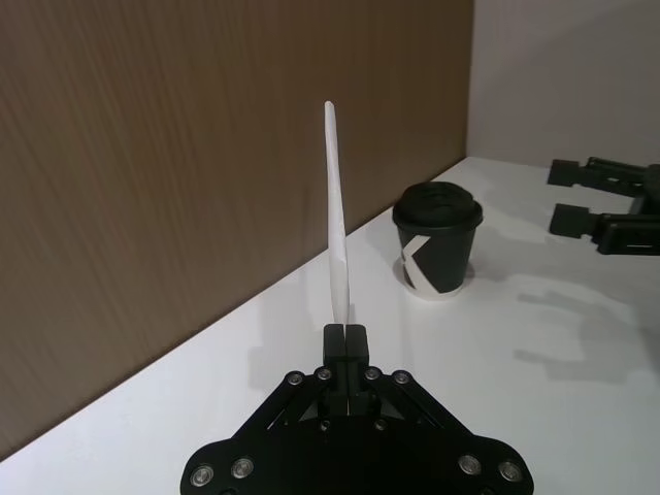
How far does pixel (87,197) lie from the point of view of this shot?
It's about 317 mm away.

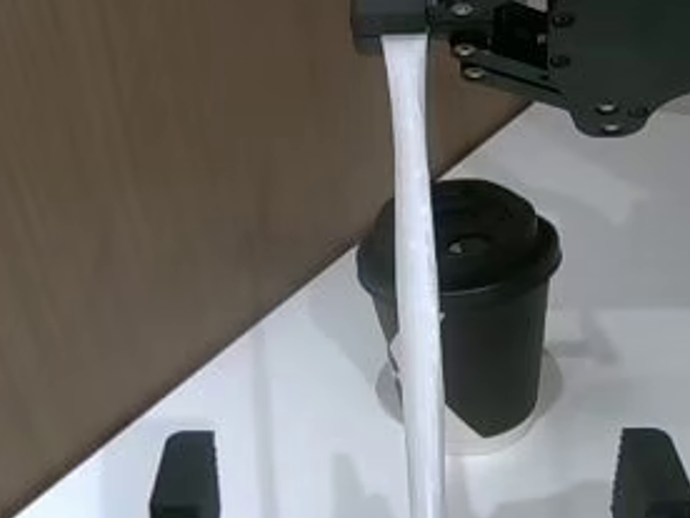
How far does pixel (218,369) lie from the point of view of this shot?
It's about 556 mm away.

